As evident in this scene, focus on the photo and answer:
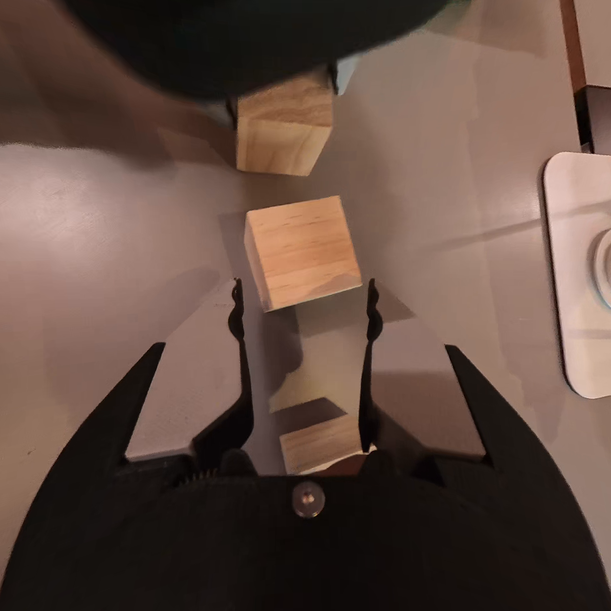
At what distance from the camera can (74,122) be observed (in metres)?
0.17

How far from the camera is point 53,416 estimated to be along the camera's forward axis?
0.16 m

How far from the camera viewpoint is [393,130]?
22.1 centimetres

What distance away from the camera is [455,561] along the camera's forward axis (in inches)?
1.67

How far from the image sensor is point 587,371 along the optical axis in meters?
0.25

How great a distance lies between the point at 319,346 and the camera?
19.6cm

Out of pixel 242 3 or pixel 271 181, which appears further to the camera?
pixel 271 181

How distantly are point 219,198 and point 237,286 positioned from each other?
3.61 inches

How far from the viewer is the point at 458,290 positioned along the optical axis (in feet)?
0.74

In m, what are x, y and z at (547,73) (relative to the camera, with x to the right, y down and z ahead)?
(0.229, -0.219, 0.264)

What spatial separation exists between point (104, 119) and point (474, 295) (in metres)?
0.29

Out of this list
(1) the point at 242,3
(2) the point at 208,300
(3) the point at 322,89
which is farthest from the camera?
(3) the point at 322,89

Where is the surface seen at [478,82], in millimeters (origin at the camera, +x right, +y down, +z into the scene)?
(151, -194, 244)

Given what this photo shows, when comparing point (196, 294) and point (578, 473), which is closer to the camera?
point (196, 294)

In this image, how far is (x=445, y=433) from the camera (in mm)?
65

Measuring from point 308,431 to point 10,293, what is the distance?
190mm

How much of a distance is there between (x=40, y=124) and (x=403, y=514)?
250mm

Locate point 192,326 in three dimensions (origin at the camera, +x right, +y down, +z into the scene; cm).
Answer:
(-4.0, 0.7, 9.8)

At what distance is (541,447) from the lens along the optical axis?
2.44 inches

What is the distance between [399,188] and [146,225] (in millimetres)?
183

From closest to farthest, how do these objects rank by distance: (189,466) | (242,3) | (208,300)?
(242,3)
(189,466)
(208,300)

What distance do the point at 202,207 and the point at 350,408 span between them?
0.560 feet

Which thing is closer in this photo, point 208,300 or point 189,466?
point 189,466
